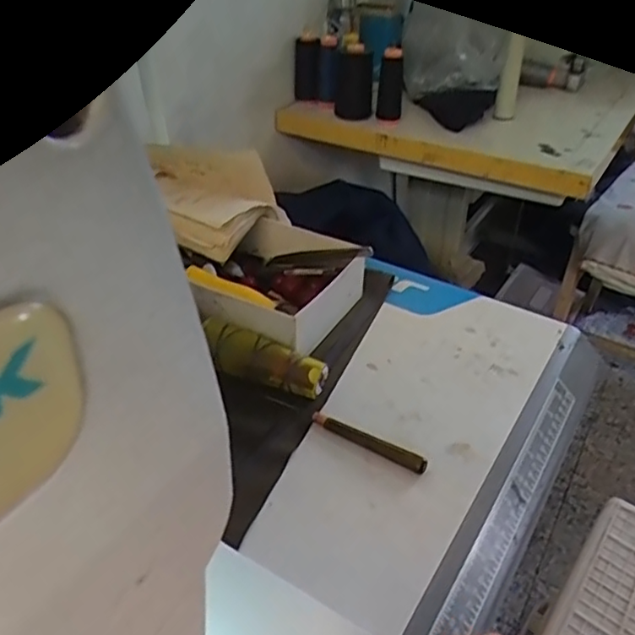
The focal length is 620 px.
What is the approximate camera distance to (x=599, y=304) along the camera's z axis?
177.5 centimetres

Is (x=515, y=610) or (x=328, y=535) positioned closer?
(x=328, y=535)

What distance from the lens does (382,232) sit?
1.178m

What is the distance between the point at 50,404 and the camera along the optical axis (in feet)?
0.214

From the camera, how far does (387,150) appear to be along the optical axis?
1.009m

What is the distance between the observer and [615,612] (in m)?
0.760

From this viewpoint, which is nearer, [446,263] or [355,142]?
[355,142]

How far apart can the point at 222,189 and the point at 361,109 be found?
1.580 ft

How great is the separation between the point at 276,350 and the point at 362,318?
0.127 metres

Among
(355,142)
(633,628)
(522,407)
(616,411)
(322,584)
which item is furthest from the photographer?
(616,411)

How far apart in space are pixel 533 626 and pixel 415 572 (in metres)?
0.904

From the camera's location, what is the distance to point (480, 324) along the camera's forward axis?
599 millimetres

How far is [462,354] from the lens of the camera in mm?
567

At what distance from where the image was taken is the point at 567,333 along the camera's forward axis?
1.947 ft

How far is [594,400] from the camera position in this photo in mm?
1615

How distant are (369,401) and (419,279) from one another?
189mm

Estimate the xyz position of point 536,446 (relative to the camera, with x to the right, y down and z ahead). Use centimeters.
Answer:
(17.4, 10.2, 49.4)

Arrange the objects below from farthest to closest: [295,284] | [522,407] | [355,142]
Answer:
[355,142], [295,284], [522,407]

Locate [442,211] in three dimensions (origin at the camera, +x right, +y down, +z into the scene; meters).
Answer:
(0.266, -0.224, 1.317)

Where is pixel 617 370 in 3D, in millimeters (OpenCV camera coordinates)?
(797, 140, 1651)

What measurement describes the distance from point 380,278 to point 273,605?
0.420 metres

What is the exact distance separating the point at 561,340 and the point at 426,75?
664 mm

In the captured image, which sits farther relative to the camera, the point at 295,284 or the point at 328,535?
the point at 295,284
